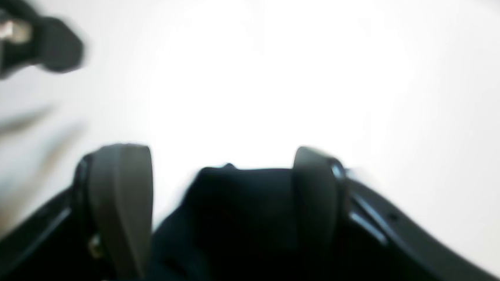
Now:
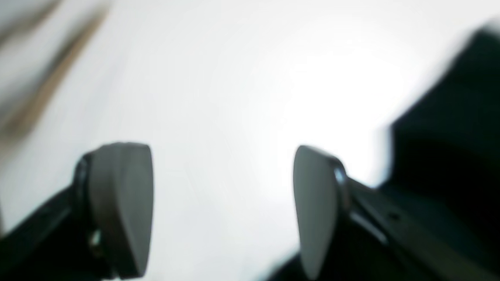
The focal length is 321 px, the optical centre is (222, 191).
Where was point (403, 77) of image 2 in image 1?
[200, 138]
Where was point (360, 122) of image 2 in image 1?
[177, 164]
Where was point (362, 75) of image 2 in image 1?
[178, 136]
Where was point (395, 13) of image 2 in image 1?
[196, 100]
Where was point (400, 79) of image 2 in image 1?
[198, 139]
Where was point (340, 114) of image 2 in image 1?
[166, 159]
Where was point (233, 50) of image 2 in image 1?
[99, 120]
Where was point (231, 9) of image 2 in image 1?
[97, 92]
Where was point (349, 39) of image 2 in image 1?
[171, 115]
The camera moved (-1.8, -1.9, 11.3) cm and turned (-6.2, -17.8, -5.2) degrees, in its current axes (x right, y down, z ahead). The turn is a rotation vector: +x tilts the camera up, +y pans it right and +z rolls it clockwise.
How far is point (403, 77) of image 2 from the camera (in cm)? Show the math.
In image 1: (200, 138)
Lens distortion: small
Without the rotation = (200, 138) rotated by (6.2, 17.8, 5.2) degrees = (309, 102)
Parallax in x = 309 − 403 = -94 px
Pixels from centre = 309 − 222 = 87 px
Depth = (focal length × move right − pixels from centre × move ahead) / parallax = (321 × (-1.8) − 87 × 11.3) / (-94) = (-577.8 − 983.1) / (-94) = -1560.9 / (-94) = 16.6 cm
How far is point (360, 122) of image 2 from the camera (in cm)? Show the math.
In image 1: (177, 164)
Lens distortion: small
Without the rotation = (177, 164) rotated by (6.2, 17.8, 5.2) degrees = (282, 129)
Parallax in x = 282 − 360 = -78 px
Pixels from centre = 282 − 222 = 60 px
Depth = (focal length × move right − pixels from centre × move ahead) / parallax = (321 × (-1.8) − 60 × 11.3) / (-78) = (-577.8 − 678) / (-78) = -1255.8 / (-78) = 16.1 cm
